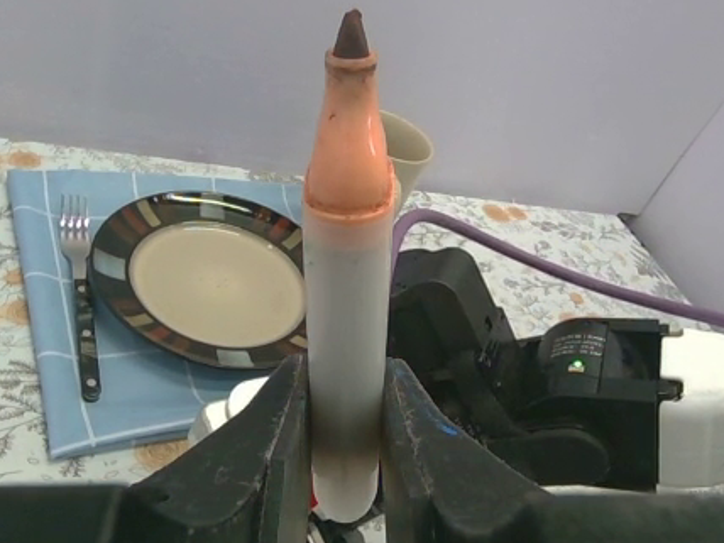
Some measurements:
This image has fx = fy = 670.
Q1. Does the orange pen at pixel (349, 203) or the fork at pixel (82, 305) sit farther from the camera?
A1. The farther one is the fork.

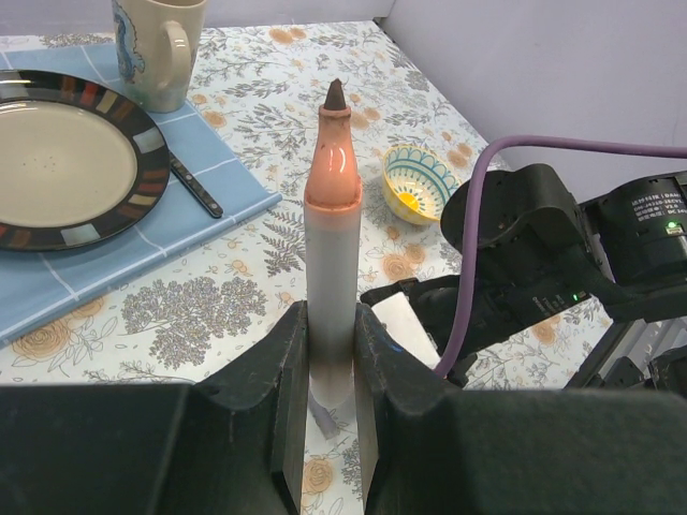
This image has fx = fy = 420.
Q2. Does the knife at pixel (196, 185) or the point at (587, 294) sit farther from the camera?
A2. The farther one is the knife at pixel (196, 185).

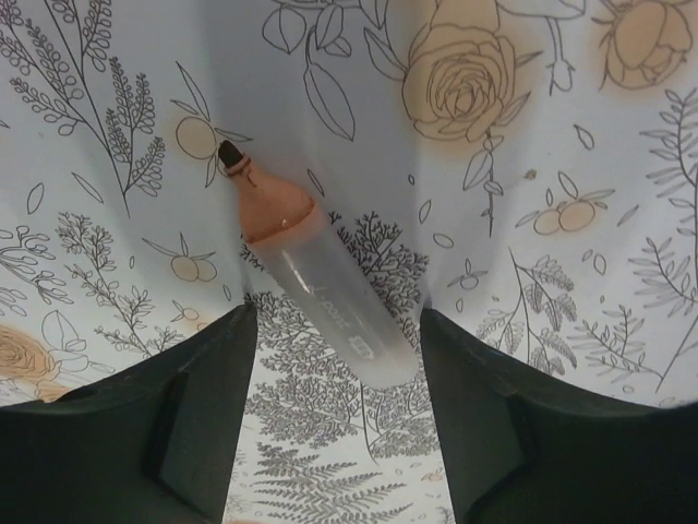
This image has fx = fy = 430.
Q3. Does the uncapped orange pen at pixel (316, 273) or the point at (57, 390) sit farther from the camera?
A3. The farther one is the point at (57, 390).

